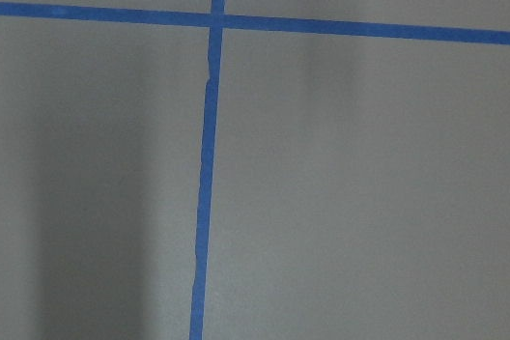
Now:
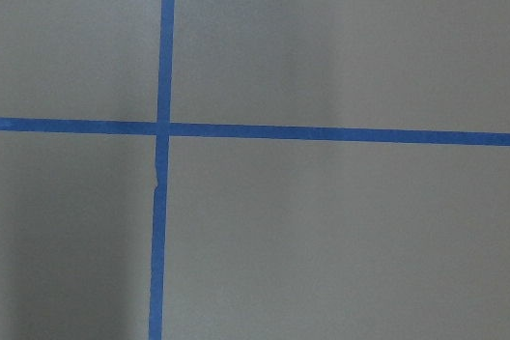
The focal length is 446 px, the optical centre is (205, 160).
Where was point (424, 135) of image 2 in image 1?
[486, 35]
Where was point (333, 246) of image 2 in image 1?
[382, 145]
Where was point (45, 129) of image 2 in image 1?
[100, 18]
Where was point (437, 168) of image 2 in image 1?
[495, 69]
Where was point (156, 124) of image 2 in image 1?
[210, 15]
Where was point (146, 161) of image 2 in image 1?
[199, 54]
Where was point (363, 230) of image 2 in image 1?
[414, 130]
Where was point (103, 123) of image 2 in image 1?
[157, 13]
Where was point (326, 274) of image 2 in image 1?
[373, 172]
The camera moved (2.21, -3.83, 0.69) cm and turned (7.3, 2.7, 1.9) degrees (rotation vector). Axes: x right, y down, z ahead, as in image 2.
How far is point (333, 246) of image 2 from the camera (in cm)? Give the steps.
In image 1: (382, 145)
Lens distortion: small
With the camera's turn undone = (382, 145) rotated by (-7.3, -2.7, -1.9) degrees = (359, 196)
Shift in y = 196 - 246 = -50 px
Pixels from centre = 196 - 160 = 36 px
Depth = (focal length × move down - pixels from centre × move ahead) / shift = (446 × (-3.83) - 36 × 0.69) / (-50) = (-1708.18 - 24.84) / (-50) = -1733.02 / (-50) = 34.7 cm
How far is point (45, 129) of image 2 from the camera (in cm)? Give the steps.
In image 1: (100, 18)
Lens distortion: small
With the camera's turn undone = (100, 18) rotated by (-7.3, -2.7, -1.9) degrees = (78, 81)
Shift in y = 81 - 129 = -48 px
Pixels from centre = 81 - 160 = -79 px
Depth = (focal length × move down - pixels from centre × move ahead) / shift = (446 × (-3.83) - (-79) × 0.69) / (-48) = (-1708.18 - (-54.51)) / (-48) = -1653.67 / (-48) = 34.5 cm
